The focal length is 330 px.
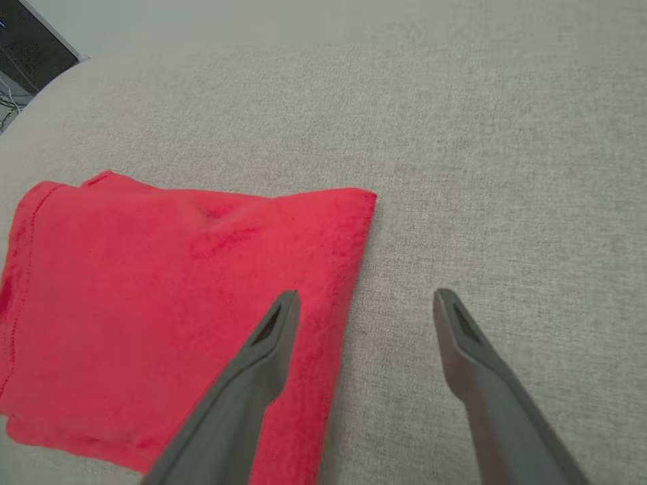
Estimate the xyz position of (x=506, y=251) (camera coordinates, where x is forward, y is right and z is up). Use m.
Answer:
(0.145, 0.084, -0.004)

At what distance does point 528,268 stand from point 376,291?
0.070 metres

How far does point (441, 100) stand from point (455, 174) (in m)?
0.061

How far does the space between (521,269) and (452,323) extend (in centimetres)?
7.4

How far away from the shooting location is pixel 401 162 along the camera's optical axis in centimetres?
19.3

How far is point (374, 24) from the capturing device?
0.284 metres

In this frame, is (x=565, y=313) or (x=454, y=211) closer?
(x=565, y=313)

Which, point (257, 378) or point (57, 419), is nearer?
point (257, 378)

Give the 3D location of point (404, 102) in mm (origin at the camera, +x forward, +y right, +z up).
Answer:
(218, 52, 91)

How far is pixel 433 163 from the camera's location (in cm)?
18.4

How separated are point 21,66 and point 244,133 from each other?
5.205ft

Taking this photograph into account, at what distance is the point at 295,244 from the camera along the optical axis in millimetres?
163

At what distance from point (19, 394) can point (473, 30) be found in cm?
36.0

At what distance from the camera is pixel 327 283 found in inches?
6.00

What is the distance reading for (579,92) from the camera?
0.571ft

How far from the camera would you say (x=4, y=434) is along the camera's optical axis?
220mm

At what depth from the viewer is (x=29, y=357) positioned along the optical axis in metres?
0.189

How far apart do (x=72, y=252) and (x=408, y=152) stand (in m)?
0.196

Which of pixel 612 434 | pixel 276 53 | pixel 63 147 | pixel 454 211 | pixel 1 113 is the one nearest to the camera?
pixel 612 434

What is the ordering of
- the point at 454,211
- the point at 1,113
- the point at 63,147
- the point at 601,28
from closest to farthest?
1. the point at 454,211
2. the point at 601,28
3. the point at 63,147
4. the point at 1,113

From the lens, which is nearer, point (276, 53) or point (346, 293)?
point (346, 293)

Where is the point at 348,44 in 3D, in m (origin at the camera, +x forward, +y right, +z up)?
(0.279, 0.020, 0.159)

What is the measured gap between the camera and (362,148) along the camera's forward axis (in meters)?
0.209
